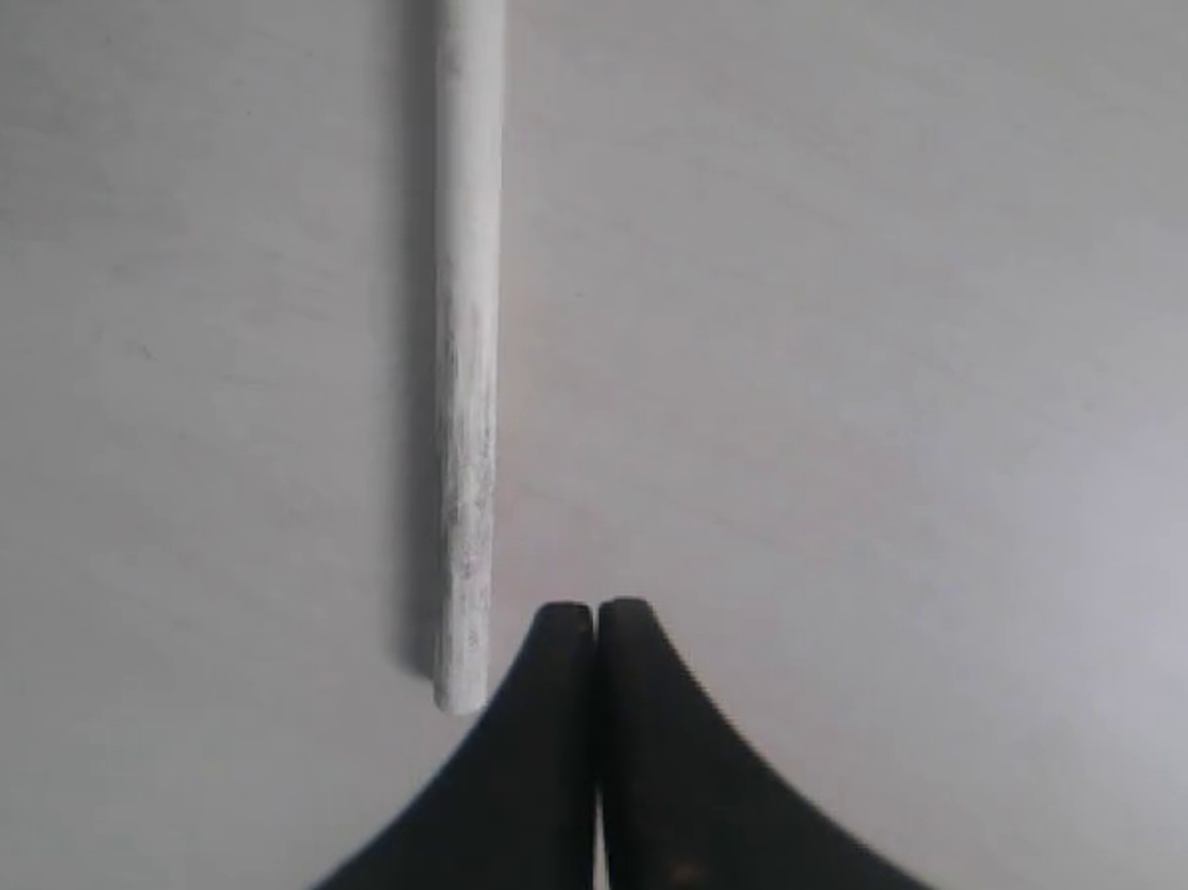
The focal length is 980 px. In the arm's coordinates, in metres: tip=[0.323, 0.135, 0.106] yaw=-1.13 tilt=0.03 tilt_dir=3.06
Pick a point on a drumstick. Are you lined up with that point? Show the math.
Drumstick: at (460, 417)
Going straight down, the gripper lands at: (589, 358)
Gap right in the picture ≈ -0.029 m
Gap up in the picture ≈ -0.012 m
Picture right, in the arm's axes = (cos(yaw), sin(yaw)) = (cos(-1.13), sin(-1.13)) = (0.427, -0.904)
Picture up, in the arm's axes = (-sin(yaw), cos(yaw)) = (0.904, 0.427)
Move = gap right * picture right + gap up * picture up = -0.029 * (0.427, -0.904) + (-0.012) * (0.904, 0.427) = (-0.023, 0.021) m
New position = tip + move = (0.323, 0.135) + (-0.023, 0.021) = (0.300, 0.156) m
Distance to move = sqrt((-0.023)^2 + 0.021^2) = 0.031 m
Lined up (within 0.02 m)? 0.031 >= 0.02, so no
